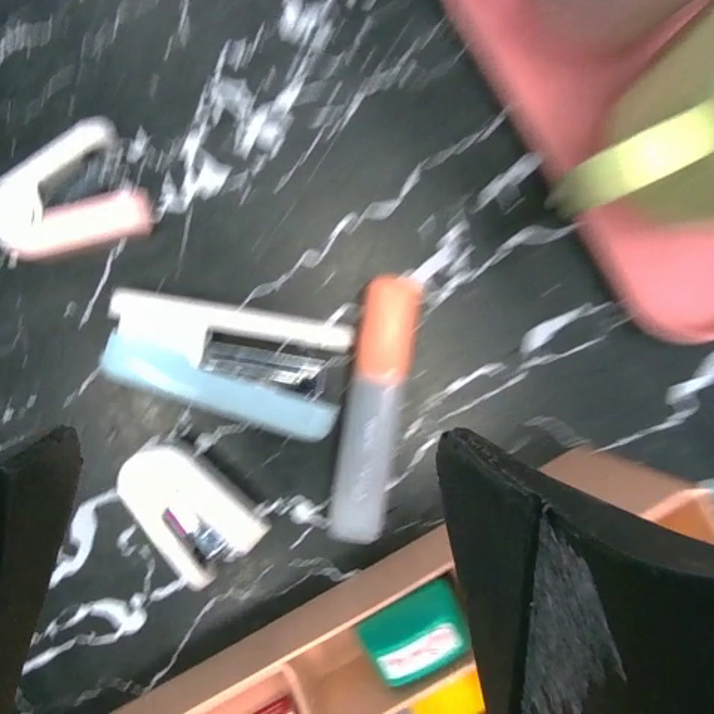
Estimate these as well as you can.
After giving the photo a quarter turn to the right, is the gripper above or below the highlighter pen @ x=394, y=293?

Above.

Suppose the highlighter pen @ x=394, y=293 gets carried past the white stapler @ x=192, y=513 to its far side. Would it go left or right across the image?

Left.

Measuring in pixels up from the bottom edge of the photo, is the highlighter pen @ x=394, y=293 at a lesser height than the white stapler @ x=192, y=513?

No.

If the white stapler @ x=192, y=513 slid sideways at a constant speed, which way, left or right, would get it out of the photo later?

Right.

